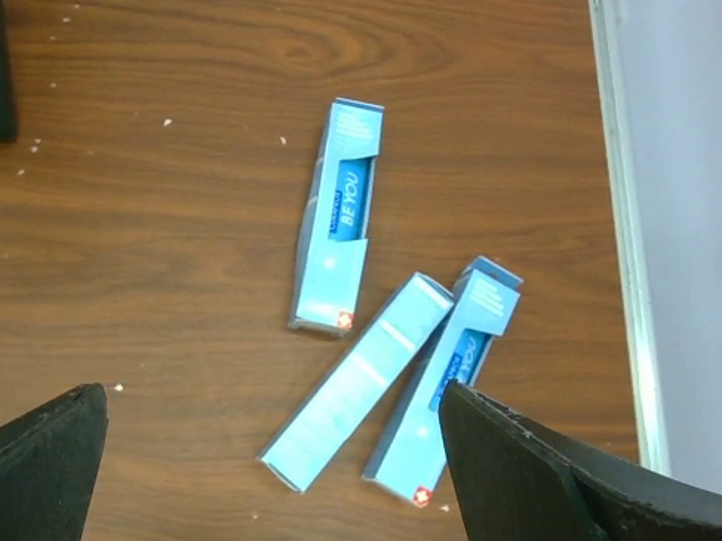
Would you mind estimating how wide the light blue toothpaste box at (332, 239) is?
A. 45 millimetres
B. 96 millimetres
C. 21 millimetres
D. 206 millimetres
A. 45 millimetres

How far is the light blue toothpaste box at (332, 239) from me, looking through this camera?
A. 389 millimetres
B. 772 millimetres
C. 3040 millimetres
D. 1532 millimetres
A. 389 millimetres

